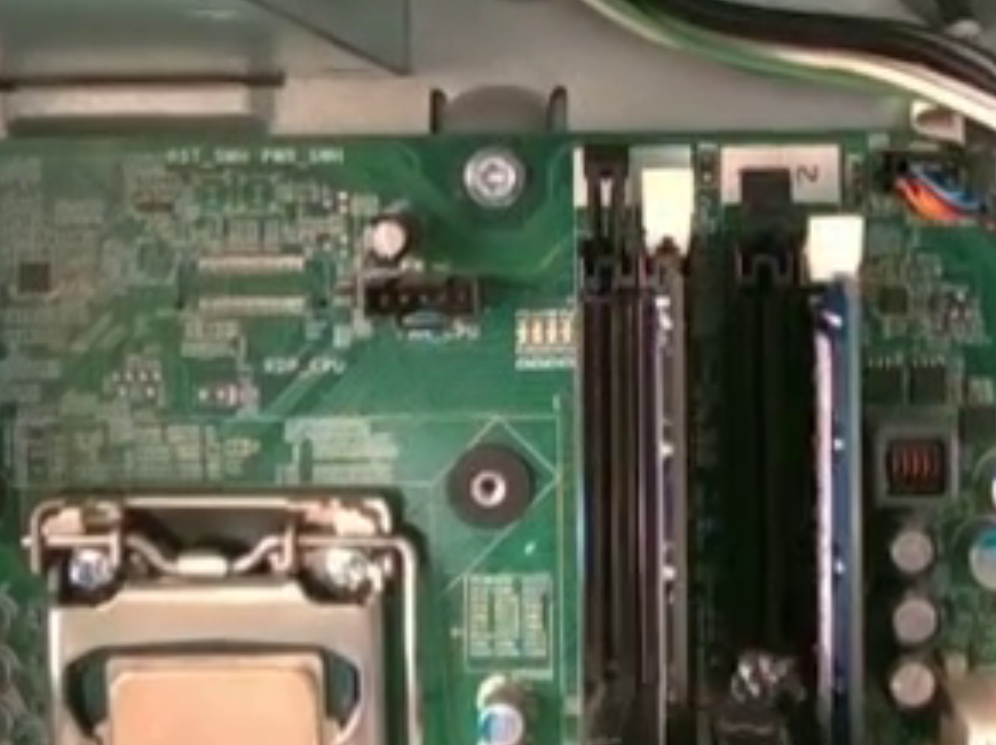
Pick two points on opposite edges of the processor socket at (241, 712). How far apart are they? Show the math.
True size ≈ 5.0 cm
Edges: (53, 727), (419, 699)
Apparent size = √((419 - 53)² + (727 - 699)²) = 367 px
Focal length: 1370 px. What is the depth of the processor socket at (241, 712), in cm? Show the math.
Distance from the camera = focal length × true size / apparent size = 1370 × 5.0 / 367 = 18.7 cm
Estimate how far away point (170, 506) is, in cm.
18.9
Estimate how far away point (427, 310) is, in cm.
18.8
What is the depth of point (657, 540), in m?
0.171
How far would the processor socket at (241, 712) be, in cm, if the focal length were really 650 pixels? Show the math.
Distance from the camera = focal length × true size / apparent size = 650 × 5.0 / 367 = 8.9 cm
